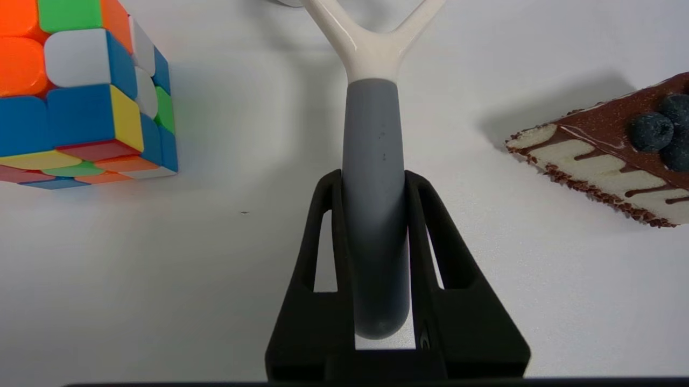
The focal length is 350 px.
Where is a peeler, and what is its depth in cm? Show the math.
Location: (374, 177)
Opposite edges: (373, 32), (373, 338)
Size in pixels = 338 − 32 = 306 px
True size ≈ 10.9 cm
Distance = focal length × true size ÷ size in pixels = 350 × 10.9 ÷ 306 = 12.5 cm
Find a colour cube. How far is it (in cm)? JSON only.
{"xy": [81, 91], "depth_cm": 10.6}
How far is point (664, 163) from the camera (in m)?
0.142
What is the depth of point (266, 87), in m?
0.171
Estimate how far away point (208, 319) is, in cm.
15.6
